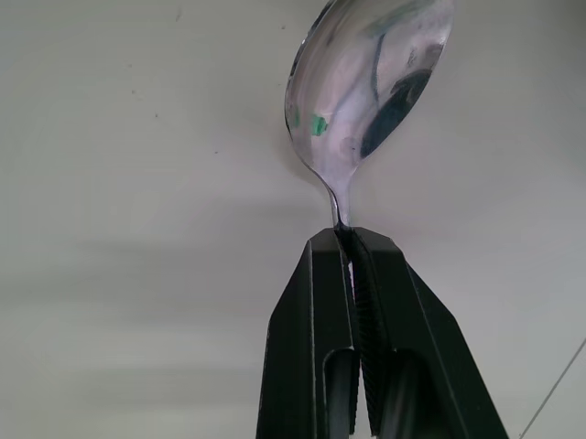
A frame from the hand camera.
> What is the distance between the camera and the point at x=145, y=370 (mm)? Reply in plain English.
The camera is separated from the point at x=145, y=370 by 112 mm.
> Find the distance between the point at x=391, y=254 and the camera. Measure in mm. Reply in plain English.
The point at x=391, y=254 lies at roughly 76 mm from the camera.
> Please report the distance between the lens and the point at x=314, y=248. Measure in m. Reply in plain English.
Seen from the camera, the point at x=314, y=248 lies at a depth of 0.079 m.
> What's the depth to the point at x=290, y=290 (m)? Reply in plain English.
The camera sees the point at x=290, y=290 at a depth of 0.069 m.
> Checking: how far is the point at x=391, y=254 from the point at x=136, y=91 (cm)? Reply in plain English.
The Euclidean distance from the point at x=391, y=254 to the point at x=136, y=91 measures 7.0 cm.
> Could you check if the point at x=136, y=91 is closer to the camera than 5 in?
yes
